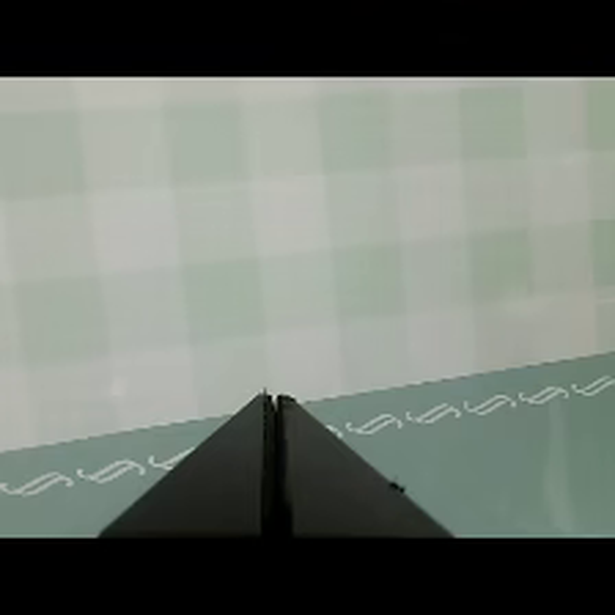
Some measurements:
How far does the camera sit from the spot at pixel column 229, row 157, in cm? Round it.
~33 cm
How much distance separates the camera from the spot at pixel column 586, row 388, in cm? Round it.
~39 cm
What's the z-distance of the spot at pixel column 523, row 295 from the camera, in cm? Round it.
~37 cm
Estimate the distance from the camera to the spot at pixel column 363, row 344. (Unit: cm) Round it.
~35 cm
Along the viewing direction, how far away is the spot at pixel column 234, row 361, in cm? Round it.
~34 cm
Quick one: depth of the spot at pixel column 319, row 308, in cm? Round it.
~35 cm
What is the distance between the camera and the spot at pixel column 479, row 421, in cm? Round it.
~37 cm
Straight-line distance, the spot at pixel column 479, row 421 to the spot at pixel column 523, row 295, in cm? Round it.
~8 cm
